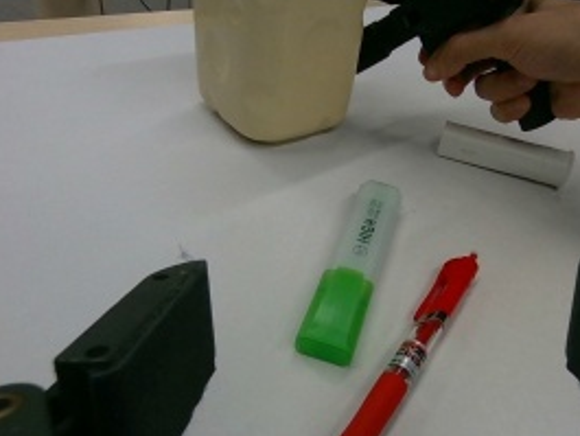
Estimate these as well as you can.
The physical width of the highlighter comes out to 0.021 m.
